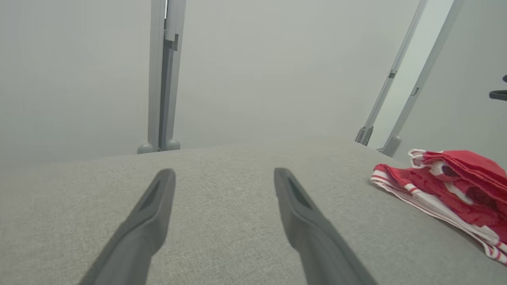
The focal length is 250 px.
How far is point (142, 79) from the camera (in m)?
0.564
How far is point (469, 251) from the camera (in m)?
0.264
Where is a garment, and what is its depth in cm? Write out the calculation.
Pixel: (462, 203)
Edges: (452, 225), (490, 160)
Apparent span = √((490 − 452)² + (225 − 160)²) = 75 px
True span ≈ 9.3 cm
Depth = focal length × true span ÷ apparent span = 250 × 9.3 ÷ 75 = 31.0 cm
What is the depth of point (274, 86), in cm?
78.7
